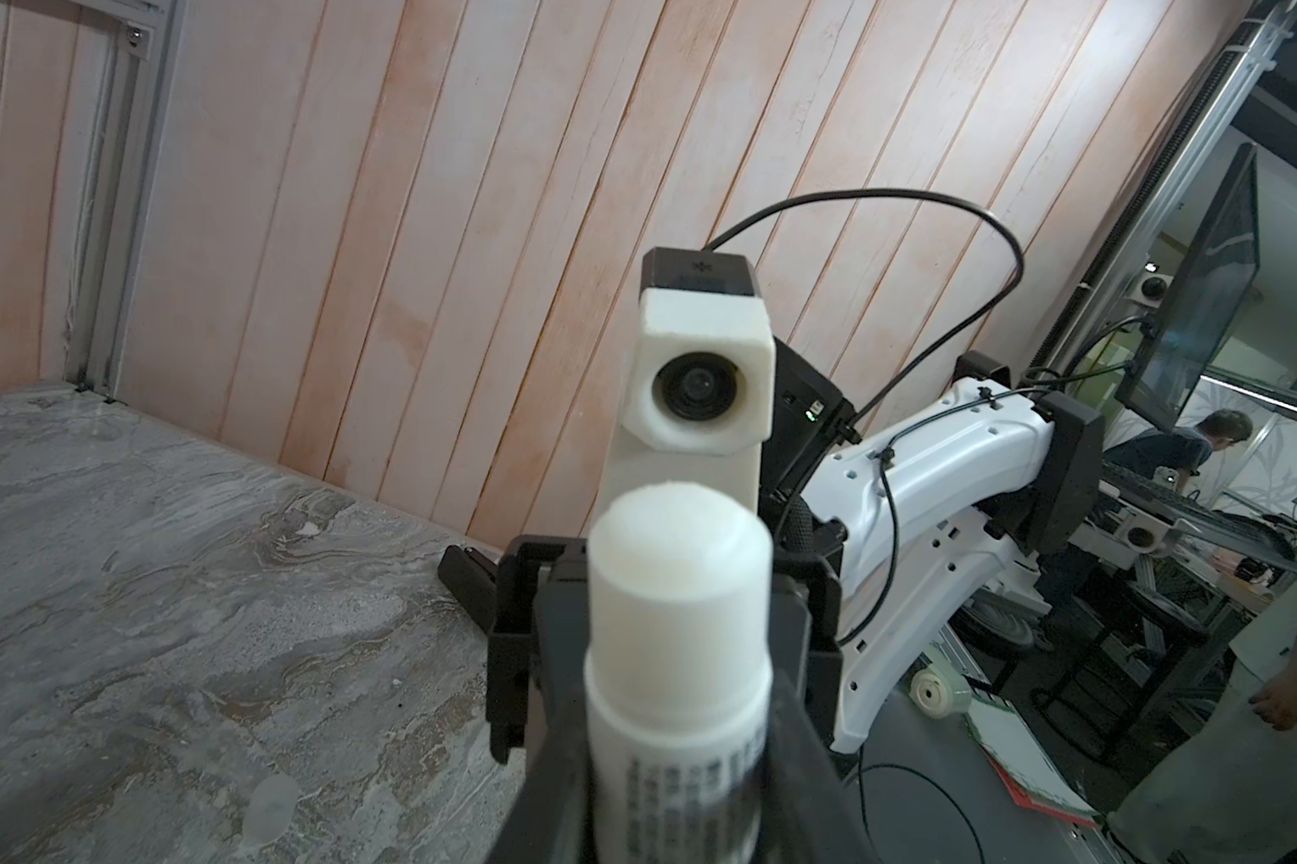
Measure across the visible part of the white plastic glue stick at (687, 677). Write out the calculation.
True size ≈ 2.5 cm
Endpoints: (584, 677), (772, 677)
Size in pixels = 772 − 584 = 188 px
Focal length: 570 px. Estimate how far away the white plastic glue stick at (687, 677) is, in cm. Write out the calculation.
Depth = focal length × true size / size in pixels = 570 × 2.5 / 188 = 7.6 cm
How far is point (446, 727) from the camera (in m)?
0.466
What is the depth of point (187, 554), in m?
0.496
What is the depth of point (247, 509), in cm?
56.6
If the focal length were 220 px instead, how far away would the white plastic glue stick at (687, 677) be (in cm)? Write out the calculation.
Depth = focal length × true size / size in pixels = 220 × 2.5 / 188 = 2.9 cm
